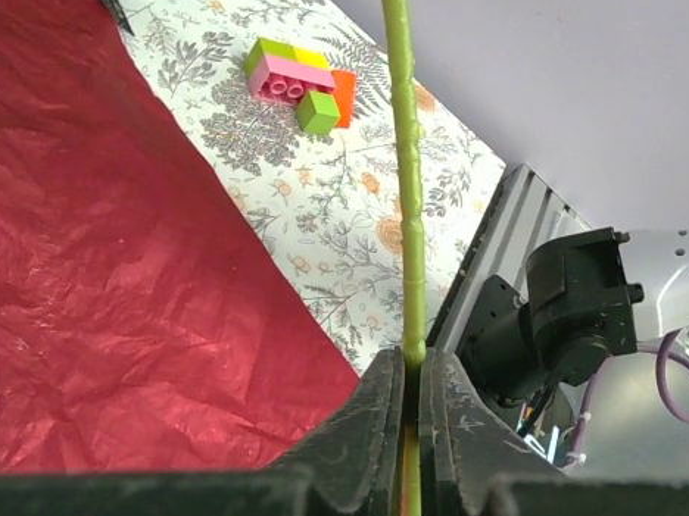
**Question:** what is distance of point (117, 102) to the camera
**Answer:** 44.9 centimeters.

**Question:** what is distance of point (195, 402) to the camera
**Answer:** 36.9 centimeters.

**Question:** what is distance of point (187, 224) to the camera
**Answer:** 42.7 centimeters.

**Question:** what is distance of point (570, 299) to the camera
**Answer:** 39.5 centimeters.

